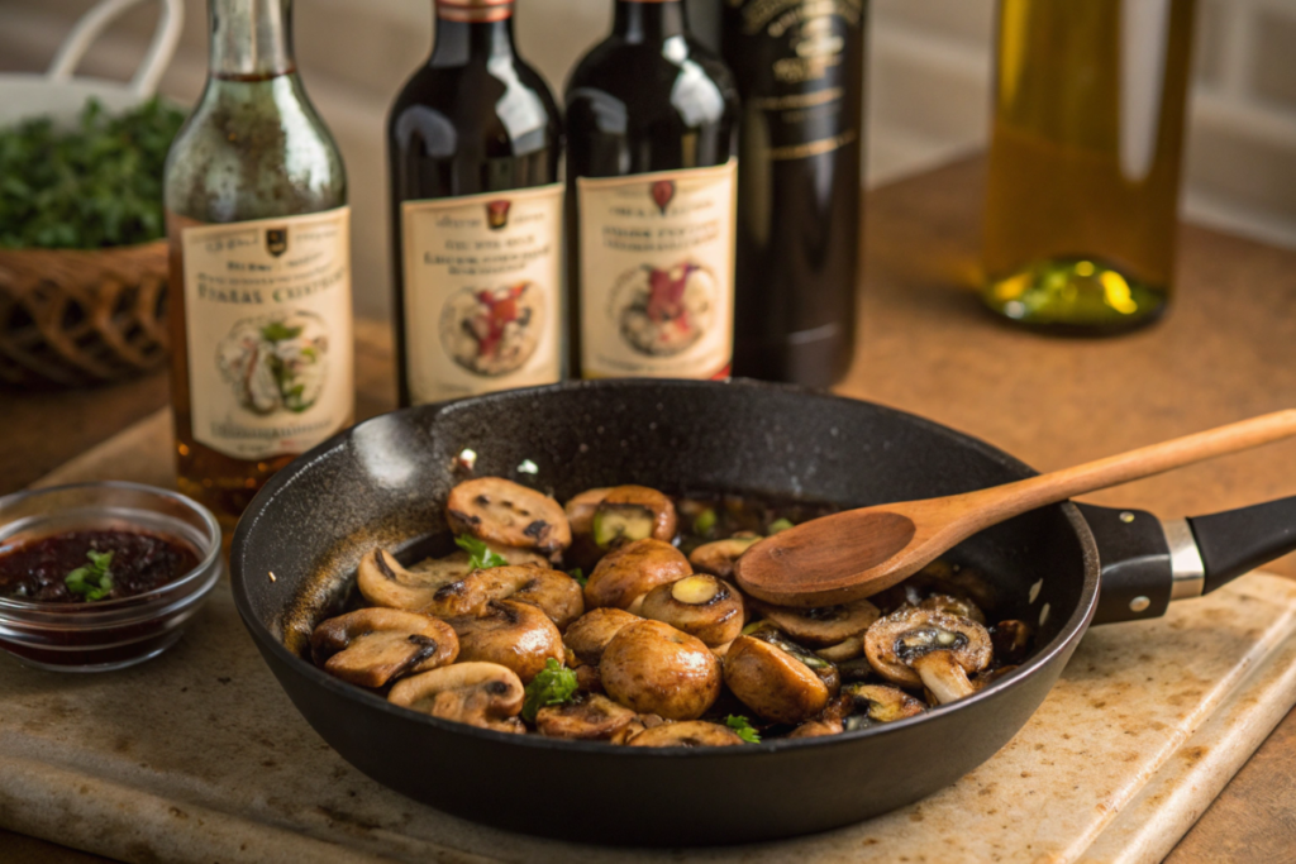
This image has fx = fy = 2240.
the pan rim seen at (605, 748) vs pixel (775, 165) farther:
pixel (775, 165)
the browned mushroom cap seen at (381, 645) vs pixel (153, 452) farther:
pixel (153, 452)
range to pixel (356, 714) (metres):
0.619
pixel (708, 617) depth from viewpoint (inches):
27.3
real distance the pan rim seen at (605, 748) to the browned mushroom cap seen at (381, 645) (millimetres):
99
